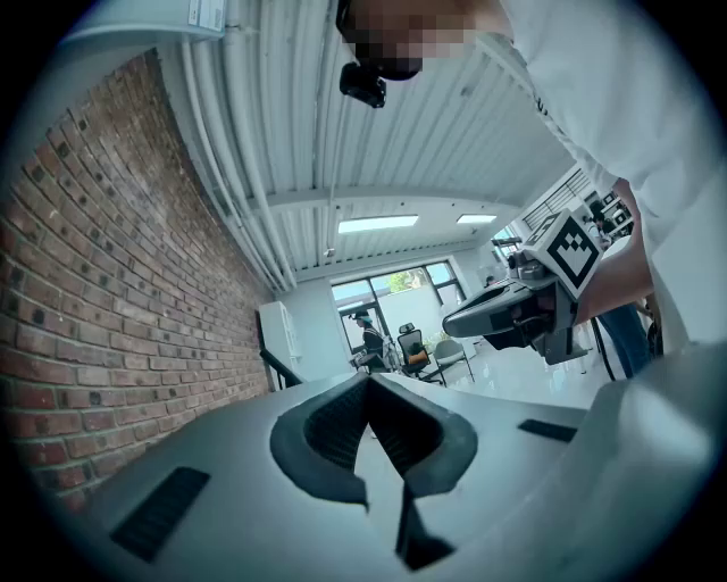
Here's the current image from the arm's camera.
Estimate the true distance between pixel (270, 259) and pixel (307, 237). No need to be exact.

74 centimeters.

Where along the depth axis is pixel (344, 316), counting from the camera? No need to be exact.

363 centimeters.

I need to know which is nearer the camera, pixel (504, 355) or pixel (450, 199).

Pixel (450, 199).

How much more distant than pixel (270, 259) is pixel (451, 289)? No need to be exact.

242 centimeters.

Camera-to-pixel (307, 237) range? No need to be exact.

262 centimeters.

